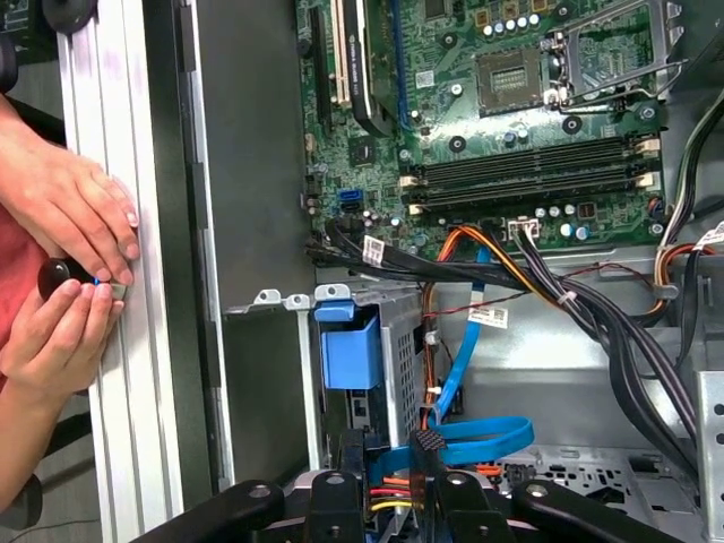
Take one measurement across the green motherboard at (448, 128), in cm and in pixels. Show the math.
Physical size ≈ 24.7 cm
Endpoints: (306, 128), (660, 128)
Size in the image = 660 − 306 = 354 px
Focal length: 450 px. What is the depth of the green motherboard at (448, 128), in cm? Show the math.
Distance = focal length × physical size ÷ size in the image = 450 × 24.7 ÷ 354 = 31.4 cm
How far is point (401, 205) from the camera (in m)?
0.34
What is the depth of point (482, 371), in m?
0.34
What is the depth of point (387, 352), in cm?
20.8
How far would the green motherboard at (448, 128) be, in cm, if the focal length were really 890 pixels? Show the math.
Distance = focal length × physical size ÷ size in the image = 890 × 24.7 ÷ 354 = 62.1 cm
